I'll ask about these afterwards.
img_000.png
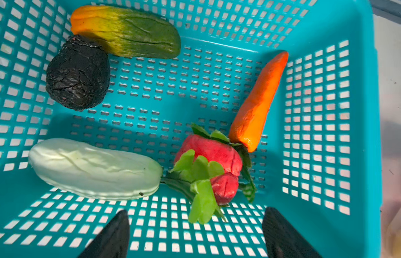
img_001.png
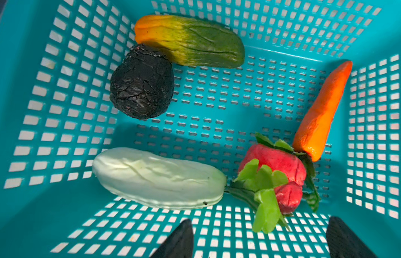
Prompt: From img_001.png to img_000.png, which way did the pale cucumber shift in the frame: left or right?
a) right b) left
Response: b

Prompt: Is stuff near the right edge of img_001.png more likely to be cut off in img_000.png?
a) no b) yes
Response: a

